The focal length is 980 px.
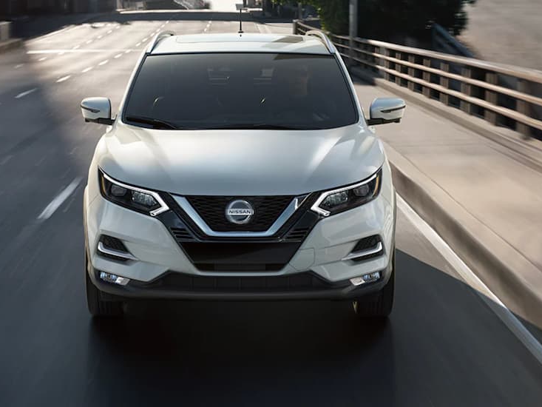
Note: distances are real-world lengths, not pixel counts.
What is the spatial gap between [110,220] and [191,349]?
0.86 metres

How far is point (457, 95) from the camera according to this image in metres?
17.0

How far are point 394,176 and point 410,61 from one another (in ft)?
40.2

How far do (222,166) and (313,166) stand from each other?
19.5 inches

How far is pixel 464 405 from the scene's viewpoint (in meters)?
4.70

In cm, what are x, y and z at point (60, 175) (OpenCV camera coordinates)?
(-258, -34, 1197)

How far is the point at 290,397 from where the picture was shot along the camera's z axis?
4.76m

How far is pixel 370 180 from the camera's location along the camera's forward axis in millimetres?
5438

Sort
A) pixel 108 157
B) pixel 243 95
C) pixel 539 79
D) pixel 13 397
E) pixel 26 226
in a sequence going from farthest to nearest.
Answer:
pixel 539 79, pixel 26 226, pixel 243 95, pixel 108 157, pixel 13 397

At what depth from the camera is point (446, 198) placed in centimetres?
935

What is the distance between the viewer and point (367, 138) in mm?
6048

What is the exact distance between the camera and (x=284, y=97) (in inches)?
261

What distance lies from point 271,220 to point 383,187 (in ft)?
2.65

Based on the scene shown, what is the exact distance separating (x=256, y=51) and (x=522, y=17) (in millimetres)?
50785

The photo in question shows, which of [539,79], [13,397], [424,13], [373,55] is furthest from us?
[424,13]

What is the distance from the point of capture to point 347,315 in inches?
239

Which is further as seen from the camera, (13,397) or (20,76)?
(20,76)

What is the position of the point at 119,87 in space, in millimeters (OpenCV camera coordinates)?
(-3998, -3052, 25819)

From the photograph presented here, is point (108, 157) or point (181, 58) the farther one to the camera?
point (181, 58)

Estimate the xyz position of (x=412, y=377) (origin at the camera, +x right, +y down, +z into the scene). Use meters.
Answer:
(0.73, 0.89, 5.05)

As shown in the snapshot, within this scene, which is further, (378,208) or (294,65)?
(294,65)

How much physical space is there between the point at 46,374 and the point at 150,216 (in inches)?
38.3

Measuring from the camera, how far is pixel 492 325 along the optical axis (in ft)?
19.7
